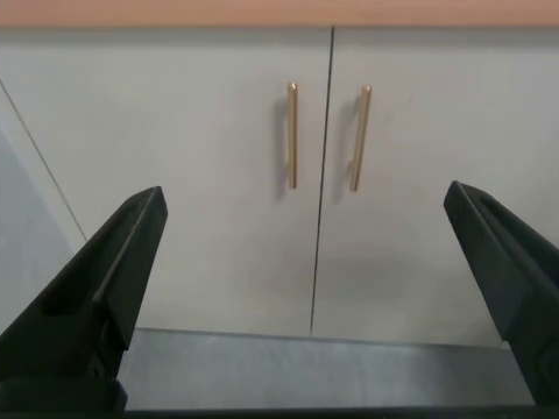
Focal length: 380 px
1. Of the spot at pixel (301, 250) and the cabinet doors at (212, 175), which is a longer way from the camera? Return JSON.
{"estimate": "spot at pixel (301, 250)"}
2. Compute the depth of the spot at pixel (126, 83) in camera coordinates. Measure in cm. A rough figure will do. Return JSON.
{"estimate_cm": 43}
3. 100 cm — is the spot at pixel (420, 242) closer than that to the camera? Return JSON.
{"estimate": true}
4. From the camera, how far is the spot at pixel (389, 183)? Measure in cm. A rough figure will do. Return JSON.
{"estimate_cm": 52}
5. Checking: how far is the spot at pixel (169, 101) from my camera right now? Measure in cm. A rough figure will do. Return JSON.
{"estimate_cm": 45}
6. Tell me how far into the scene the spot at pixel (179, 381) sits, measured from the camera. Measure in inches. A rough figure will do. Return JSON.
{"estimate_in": 34}
